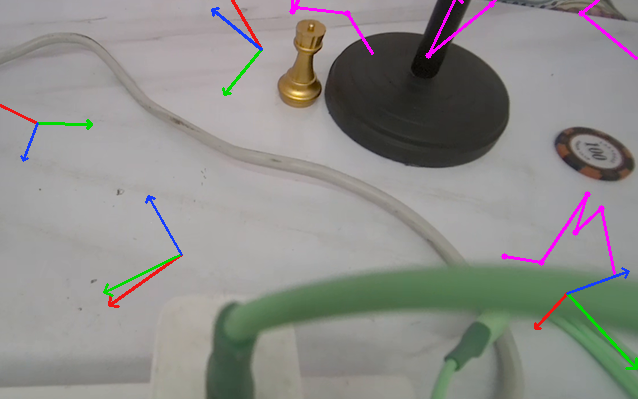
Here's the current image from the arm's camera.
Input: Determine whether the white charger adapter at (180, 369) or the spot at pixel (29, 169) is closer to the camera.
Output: white charger adapter at (180, 369)
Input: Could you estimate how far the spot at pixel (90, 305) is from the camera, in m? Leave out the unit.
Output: 0.16
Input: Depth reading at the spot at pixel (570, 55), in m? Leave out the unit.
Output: 0.35
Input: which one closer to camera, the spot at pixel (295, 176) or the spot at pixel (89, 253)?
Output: spot at pixel (89, 253)
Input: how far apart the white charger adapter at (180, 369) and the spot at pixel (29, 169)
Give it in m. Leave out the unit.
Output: 0.19
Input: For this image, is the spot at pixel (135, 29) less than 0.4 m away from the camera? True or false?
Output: True
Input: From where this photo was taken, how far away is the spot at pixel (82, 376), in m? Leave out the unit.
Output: 0.14
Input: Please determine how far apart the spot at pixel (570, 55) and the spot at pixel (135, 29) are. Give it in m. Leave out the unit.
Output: 0.33
